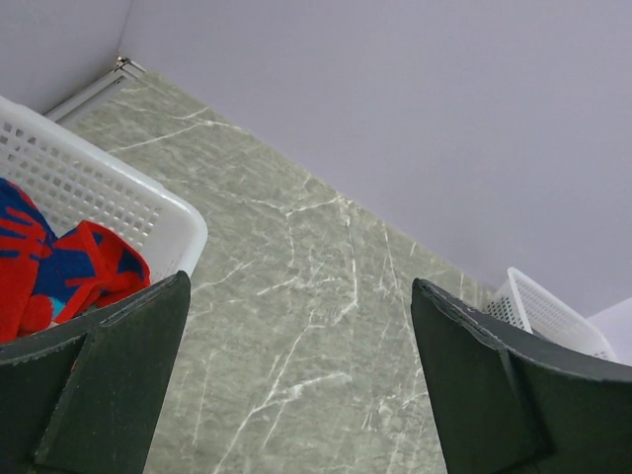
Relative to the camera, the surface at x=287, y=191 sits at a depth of 69.3 cm.
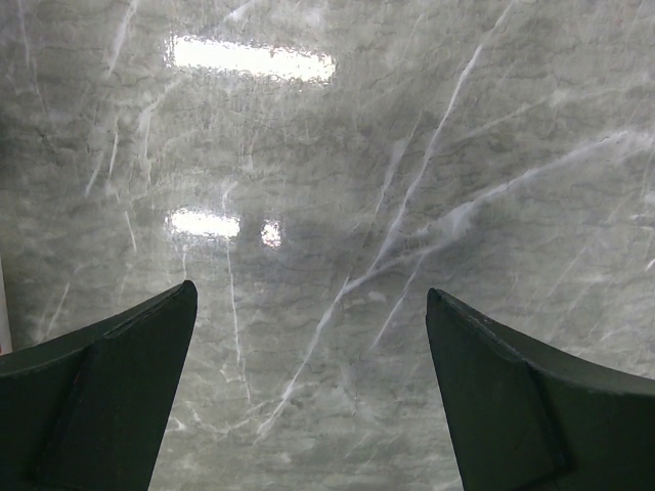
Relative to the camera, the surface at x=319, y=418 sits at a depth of 23.0 cm.
